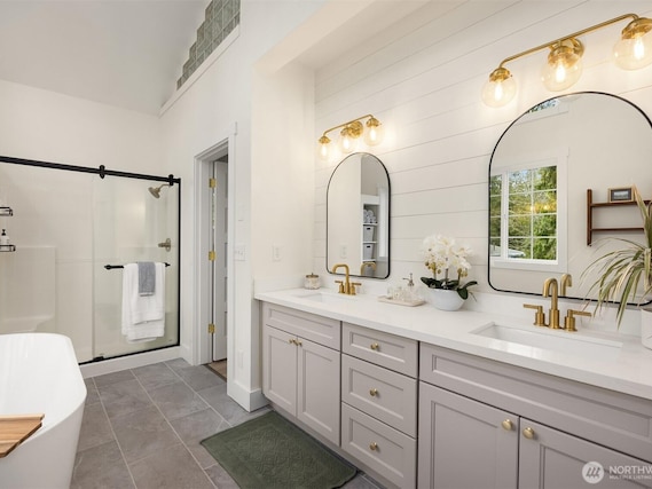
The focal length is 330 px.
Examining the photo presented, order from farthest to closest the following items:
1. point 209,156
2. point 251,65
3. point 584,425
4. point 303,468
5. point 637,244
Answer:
point 209,156
point 251,65
point 303,468
point 637,244
point 584,425

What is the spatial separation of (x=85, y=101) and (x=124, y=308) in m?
2.32

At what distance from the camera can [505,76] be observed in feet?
5.36

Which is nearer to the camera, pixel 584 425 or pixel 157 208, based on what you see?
pixel 584 425

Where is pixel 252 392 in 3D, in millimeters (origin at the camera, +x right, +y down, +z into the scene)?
(-546, 1099, 2437)

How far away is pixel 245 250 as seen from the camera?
2.49m

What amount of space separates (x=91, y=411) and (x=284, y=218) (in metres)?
2.02

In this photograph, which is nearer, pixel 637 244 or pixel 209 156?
pixel 637 244

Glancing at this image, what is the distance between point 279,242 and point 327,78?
56.0 inches

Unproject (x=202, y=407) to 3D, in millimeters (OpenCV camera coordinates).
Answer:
(-941, 1237, 2485)

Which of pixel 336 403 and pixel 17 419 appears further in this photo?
pixel 336 403

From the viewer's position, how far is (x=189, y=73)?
11.4 ft

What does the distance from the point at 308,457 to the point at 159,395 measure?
1463 mm

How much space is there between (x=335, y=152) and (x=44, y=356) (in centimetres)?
232

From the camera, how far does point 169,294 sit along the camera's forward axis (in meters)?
3.55

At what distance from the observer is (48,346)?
1878 mm

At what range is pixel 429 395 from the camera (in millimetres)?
1413

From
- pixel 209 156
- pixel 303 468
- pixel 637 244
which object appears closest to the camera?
pixel 637 244

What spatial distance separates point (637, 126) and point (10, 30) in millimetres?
4619

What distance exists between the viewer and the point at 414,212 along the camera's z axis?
6.93 feet

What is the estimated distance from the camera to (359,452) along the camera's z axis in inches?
67.4

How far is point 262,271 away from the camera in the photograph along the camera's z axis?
2.51 metres

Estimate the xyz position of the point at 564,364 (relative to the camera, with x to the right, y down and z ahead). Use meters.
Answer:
(0.75, 0.38, 1.04)
